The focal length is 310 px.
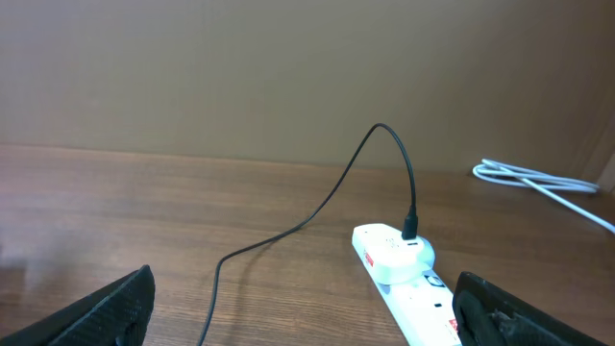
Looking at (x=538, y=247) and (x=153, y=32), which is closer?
(x=538, y=247)

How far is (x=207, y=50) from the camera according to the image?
0.553 metres

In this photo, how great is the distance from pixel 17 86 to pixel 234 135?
0.438 metres

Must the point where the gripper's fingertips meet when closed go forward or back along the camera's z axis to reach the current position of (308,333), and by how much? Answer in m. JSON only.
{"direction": "forward", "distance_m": 0.190}

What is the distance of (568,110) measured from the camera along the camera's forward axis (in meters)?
0.550

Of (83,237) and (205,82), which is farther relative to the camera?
(205,82)

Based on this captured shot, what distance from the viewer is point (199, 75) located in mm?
573

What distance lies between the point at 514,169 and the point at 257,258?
0.512 meters

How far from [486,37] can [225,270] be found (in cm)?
53.8

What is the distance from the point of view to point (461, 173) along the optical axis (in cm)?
61.2

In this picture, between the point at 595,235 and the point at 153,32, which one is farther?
the point at 153,32

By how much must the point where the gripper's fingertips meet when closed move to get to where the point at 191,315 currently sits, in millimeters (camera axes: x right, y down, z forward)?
(-108, 102, 201)

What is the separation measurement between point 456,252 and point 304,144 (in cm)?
33.6

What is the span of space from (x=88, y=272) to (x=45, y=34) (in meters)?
0.483

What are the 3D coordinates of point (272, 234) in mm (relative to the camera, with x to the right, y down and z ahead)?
(-43, 82, 416)

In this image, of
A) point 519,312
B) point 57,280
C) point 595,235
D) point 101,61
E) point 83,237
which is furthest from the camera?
point 101,61

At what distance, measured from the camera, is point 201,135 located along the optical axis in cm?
62.6

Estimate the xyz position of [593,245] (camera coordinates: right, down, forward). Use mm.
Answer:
(390, 99, 417)

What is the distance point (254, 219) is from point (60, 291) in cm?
22.7

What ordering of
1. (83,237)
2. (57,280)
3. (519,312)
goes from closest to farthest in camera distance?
(519,312)
(57,280)
(83,237)

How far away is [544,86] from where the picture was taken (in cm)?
53.6

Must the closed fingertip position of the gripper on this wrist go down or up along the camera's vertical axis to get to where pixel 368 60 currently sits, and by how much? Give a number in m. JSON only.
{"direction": "up", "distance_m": 0.230}

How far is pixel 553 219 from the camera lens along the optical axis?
0.474 metres

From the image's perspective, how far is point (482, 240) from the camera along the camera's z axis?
1.376 ft

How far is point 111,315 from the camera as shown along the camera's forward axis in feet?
0.245

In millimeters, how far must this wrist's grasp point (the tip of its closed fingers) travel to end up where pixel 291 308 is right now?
236

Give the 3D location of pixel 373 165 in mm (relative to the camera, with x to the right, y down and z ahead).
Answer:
(138, -13, 627)
